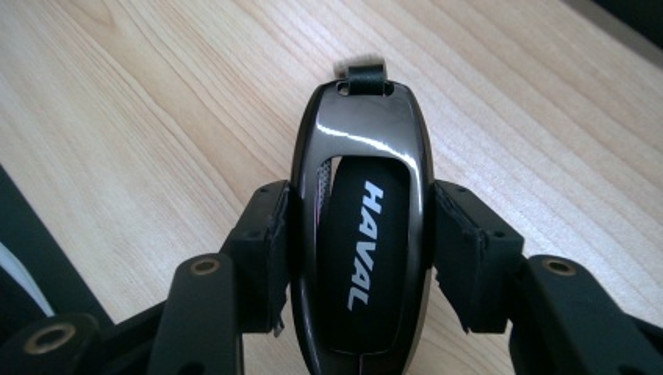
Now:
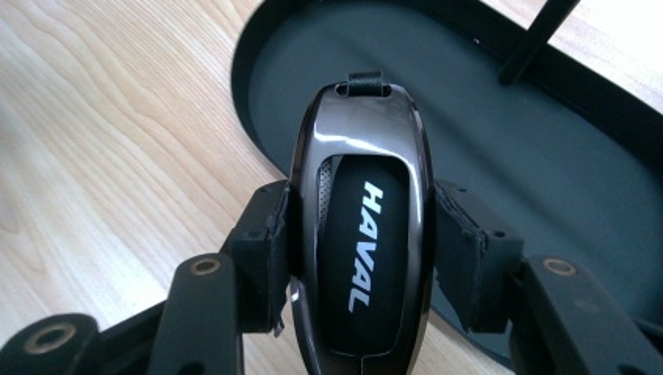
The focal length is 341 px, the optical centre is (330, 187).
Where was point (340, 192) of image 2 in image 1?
moved
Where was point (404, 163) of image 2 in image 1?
moved
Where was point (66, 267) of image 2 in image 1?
[139, 17]
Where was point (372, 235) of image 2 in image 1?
moved
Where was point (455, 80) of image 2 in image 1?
out of view
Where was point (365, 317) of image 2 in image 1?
moved
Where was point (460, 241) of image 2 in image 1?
on the gripper
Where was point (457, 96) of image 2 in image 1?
out of view
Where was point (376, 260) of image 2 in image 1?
moved
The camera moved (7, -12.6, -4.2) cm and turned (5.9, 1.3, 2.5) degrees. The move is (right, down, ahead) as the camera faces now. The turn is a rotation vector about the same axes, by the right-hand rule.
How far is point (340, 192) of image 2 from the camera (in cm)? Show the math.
Same point in image 1: it moved, so can't triangulate
Depth ~ 8.5 cm
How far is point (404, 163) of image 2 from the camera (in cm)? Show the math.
Same point in image 1: it moved, so can't triangulate
Depth ~ 8.2 cm
